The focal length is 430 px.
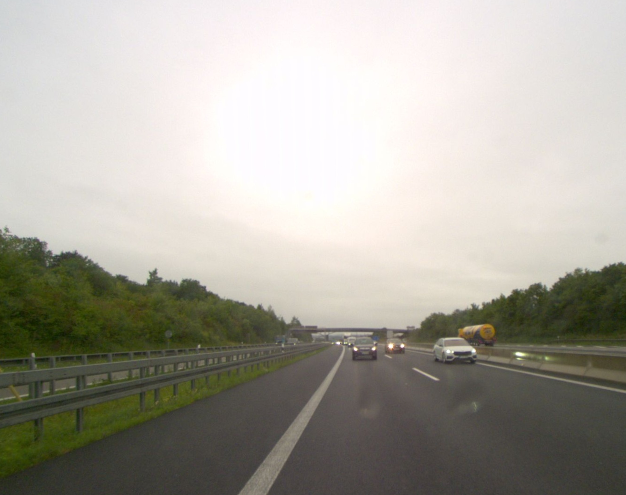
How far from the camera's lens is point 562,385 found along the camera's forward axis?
1199 cm

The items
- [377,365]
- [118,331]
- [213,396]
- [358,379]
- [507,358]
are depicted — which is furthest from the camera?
[118,331]

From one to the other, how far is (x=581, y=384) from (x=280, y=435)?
404 inches

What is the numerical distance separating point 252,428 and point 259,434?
27.0 inches

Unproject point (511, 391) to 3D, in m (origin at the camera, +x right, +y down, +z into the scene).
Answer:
(5.75, 4.07, 11.22)

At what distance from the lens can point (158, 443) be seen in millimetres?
6928

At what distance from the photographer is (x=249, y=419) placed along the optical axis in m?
8.73

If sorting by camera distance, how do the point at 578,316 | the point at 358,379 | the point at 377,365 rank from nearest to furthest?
1. the point at 358,379
2. the point at 377,365
3. the point at 578,316

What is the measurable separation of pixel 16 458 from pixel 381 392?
8.81m

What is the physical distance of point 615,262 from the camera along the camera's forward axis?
6472 centimetres

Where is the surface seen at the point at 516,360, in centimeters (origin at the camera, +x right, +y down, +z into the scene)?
(999, 539, 1930)

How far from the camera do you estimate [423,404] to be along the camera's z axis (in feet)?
32.0

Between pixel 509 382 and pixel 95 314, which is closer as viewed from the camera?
pixel 509 382

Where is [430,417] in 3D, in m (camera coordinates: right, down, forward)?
(2.44, 3.47, 8.09)

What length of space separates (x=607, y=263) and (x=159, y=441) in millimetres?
75471

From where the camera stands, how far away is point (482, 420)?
7.53 metres

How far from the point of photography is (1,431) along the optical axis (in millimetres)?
5765

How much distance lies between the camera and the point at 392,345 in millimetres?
41553

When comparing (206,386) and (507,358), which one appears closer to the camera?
(206,386)

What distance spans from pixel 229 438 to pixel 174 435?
1116mm

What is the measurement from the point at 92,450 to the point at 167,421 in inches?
84.9

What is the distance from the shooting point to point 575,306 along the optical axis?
66.6 metres

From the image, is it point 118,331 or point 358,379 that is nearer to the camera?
point 358,379
